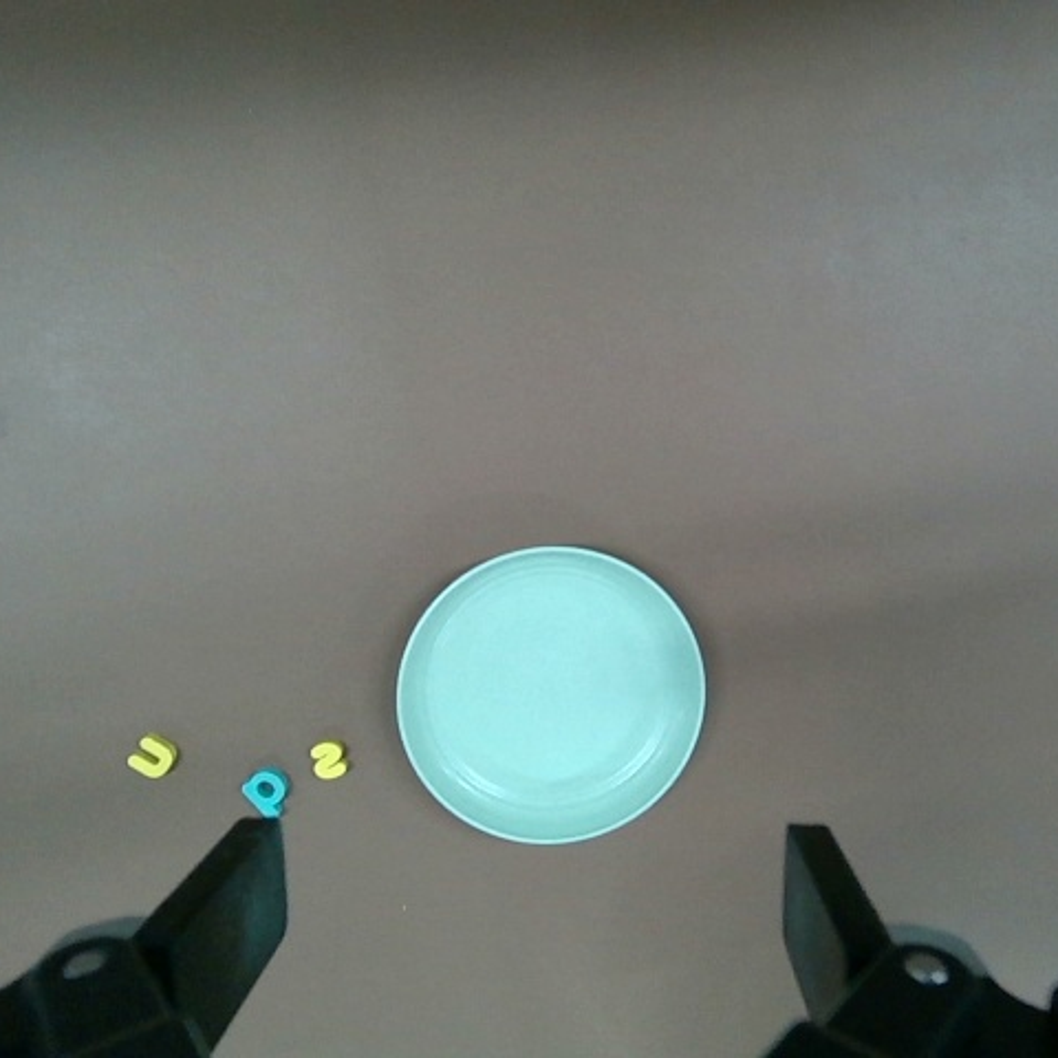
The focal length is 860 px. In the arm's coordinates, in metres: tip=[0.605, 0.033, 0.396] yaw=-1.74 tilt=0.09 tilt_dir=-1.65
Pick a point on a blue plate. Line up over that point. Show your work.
Blue plate: at (552, 684)
Spot straight below the gripper: (522, 562)
Error right in the picture ≈ 0.018 m
Error up in the picture ≈ -0.085 m
Picture right, in the arm's axes = (cos(yaw), sin(yaw)) = (cos(-1.74), sin(-1.74)) = (-0.168, -0.986)
Picture up, in the arm's axes = (-sin(yaw), cos(yaw)) = (0.986, -0.168)
Move = error right × picture right + error up × picture up = 0.018 × (-0.168, -0.986) + (-0.085) × (0.986, -0.168) = (-0.087, -0.003) m
New position = tip + move = (0.605, 0.033) + (-0.087, -0.003) = (0.518, 0.030) m
Distance to move = √((-0.087)² + (-0.003)²) = 0.087 m
Lined up before moving (within 0.02 m)? 0.087 ≥ 0.02, so no
